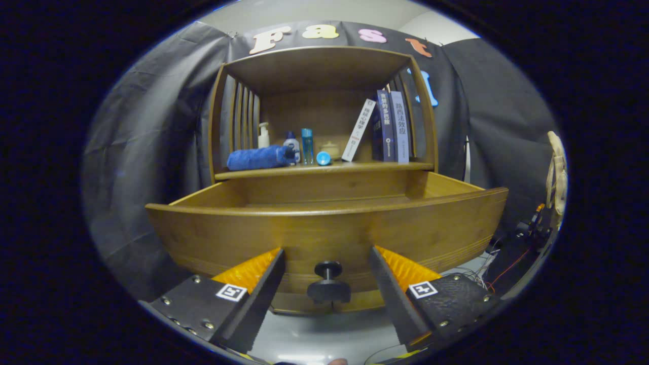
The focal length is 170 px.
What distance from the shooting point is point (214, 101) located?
0.297 meters

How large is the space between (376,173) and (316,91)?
0.495m

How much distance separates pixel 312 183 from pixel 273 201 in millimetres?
131

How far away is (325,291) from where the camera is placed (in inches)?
4.44

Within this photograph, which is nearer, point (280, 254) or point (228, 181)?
point (280, 254)

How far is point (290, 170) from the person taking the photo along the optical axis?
1.101 ft

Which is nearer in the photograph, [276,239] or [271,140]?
[276,239]

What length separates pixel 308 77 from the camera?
465 millimetres

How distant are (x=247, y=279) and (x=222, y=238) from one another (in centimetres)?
8.0

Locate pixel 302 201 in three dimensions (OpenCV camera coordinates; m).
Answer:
(-0.075, 0.038, 0.467)

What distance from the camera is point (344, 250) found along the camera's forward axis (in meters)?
0.146

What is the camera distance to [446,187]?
0.274 m

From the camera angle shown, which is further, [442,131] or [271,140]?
[442,131]

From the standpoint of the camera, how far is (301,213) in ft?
0.446

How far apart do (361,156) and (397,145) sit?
24.1 cm

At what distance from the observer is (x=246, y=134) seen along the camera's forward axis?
1.603 feet

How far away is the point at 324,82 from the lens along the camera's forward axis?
1.705 feet

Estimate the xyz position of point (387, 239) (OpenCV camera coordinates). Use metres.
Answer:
(0.055, 0.055, 0.145)

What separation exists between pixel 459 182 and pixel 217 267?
1.336 ft

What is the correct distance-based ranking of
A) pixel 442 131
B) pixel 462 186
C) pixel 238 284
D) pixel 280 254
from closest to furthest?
pixel 238 284
pixel 280 254
pixel 462 186
pixel 442 131

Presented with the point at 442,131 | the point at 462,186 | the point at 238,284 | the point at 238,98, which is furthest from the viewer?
the point at 442,131

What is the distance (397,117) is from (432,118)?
12.0 centimetres

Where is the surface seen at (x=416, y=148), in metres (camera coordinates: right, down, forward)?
(0.253, -0.136, 0.422)
